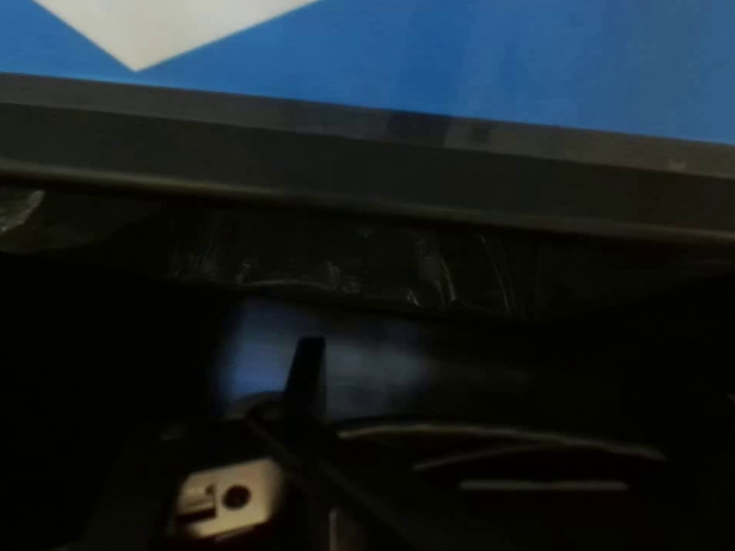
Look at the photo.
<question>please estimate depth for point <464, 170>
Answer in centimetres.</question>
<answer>12.9 centimetres</answer>
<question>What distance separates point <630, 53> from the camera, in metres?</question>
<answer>0.130 metres</answer>
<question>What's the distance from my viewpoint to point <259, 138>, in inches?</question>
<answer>5.2 inches</answer>
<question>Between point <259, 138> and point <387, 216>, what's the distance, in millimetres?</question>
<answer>35 millimetres</answer>
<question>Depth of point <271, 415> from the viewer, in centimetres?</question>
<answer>11.3 centimetres</answer>
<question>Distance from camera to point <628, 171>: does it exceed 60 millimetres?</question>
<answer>yes</answer>
